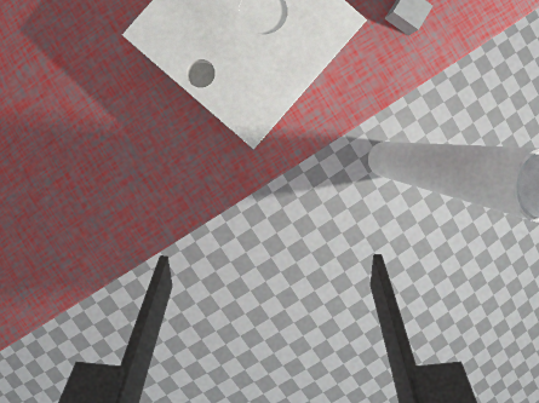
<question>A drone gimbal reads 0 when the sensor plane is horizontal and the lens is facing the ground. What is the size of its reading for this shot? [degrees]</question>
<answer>8</answer>
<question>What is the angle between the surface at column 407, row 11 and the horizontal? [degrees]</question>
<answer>1</answer>
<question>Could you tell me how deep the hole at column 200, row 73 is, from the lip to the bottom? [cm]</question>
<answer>2.4</answer>
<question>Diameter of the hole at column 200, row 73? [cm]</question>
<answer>2.8</answer>
